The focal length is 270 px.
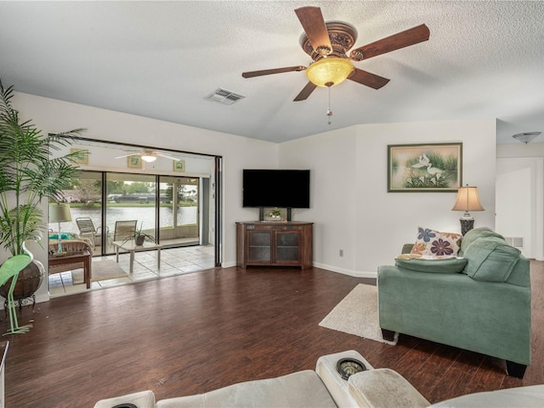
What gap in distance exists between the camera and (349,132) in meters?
4.31

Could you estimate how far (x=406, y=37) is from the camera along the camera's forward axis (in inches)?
62.0

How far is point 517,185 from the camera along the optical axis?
533 centimetres

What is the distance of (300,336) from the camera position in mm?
2373

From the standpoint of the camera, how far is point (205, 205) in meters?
7.88

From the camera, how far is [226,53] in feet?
7.28

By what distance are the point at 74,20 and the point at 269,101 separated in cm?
191

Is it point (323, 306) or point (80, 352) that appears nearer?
point (80, 352)

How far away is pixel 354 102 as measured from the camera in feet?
10.6

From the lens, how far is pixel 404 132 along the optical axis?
4.03 m

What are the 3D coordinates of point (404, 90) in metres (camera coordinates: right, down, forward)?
(1.45, -1.24, 2.85)

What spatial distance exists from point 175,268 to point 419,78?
4625 millimetres

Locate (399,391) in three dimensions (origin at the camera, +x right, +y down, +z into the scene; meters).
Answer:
(0.37, 0.54, 0.76)

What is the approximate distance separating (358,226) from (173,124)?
3.35m

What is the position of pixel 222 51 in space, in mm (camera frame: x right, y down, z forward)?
(-399, -1249, 2192)

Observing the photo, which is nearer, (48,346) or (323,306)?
(48,346)

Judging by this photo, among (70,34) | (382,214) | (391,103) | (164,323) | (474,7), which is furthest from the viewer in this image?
(382,214)

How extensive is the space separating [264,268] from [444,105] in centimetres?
365

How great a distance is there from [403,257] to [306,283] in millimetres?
1863

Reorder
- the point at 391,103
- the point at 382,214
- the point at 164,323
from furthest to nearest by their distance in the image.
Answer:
the point at 382,214, the point at 391,103, the point at 164,323

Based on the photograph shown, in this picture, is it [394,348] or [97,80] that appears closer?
[394,348]

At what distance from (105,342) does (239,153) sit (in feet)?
11.7

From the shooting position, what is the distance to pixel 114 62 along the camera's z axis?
2.42m
